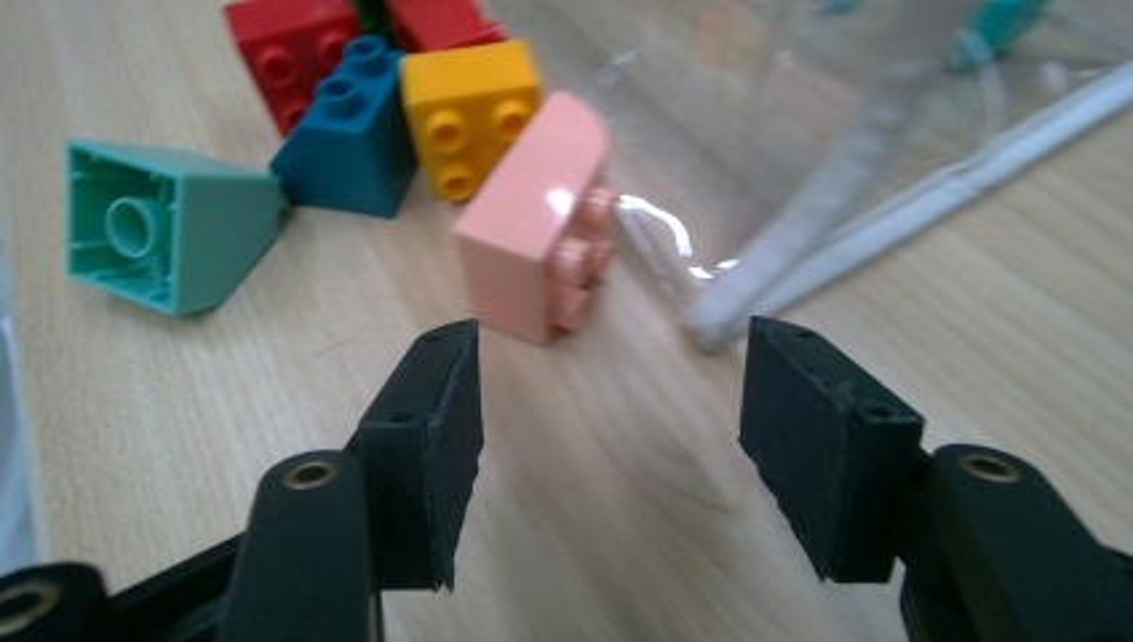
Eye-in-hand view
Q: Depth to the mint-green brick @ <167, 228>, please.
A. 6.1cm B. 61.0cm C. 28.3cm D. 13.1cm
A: D
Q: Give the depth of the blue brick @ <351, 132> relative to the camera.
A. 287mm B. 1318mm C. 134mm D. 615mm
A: C
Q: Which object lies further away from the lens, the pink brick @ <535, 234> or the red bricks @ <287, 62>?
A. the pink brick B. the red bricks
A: B
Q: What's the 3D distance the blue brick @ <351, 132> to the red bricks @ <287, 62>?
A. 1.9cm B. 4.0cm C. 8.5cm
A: B
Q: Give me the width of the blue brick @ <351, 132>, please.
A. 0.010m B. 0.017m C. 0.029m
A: C
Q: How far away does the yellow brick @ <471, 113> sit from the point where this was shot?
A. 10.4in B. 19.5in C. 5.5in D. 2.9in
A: C
